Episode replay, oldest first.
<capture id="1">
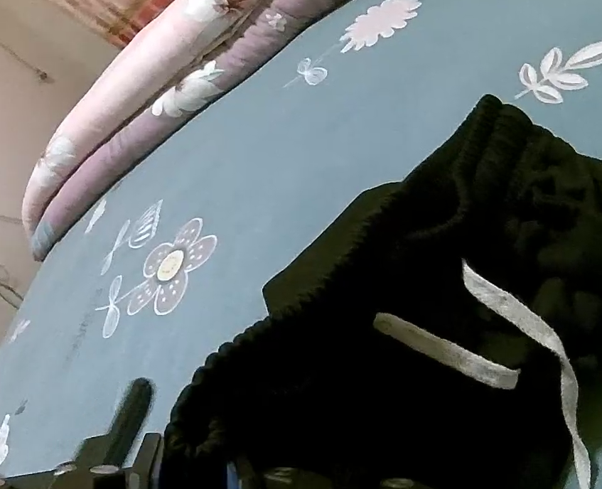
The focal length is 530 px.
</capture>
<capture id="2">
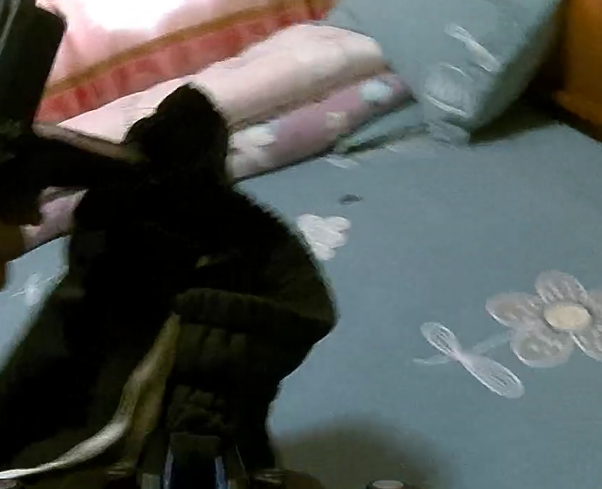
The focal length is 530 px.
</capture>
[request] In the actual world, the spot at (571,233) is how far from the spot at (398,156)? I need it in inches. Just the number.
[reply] 15.3
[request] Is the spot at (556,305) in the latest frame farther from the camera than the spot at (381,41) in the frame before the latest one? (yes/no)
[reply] No.
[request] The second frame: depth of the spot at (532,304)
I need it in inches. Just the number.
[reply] 20.4
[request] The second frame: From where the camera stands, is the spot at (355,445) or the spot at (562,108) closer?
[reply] spot at (355,445)
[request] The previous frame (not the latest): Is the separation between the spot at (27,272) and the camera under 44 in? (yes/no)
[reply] No.
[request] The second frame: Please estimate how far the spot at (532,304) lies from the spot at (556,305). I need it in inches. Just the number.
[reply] 1.1
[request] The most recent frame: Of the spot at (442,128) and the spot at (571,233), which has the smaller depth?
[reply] spot at (571,233)
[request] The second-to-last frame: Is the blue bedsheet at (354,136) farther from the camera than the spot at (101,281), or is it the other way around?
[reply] spot at (101,281)
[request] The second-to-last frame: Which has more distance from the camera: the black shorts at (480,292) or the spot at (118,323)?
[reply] spot at (118,323)
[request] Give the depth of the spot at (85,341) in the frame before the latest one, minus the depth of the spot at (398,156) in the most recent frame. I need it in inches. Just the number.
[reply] -7.0
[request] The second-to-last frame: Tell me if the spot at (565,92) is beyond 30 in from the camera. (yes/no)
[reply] No.
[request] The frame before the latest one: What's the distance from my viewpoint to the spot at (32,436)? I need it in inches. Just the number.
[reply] 27.1
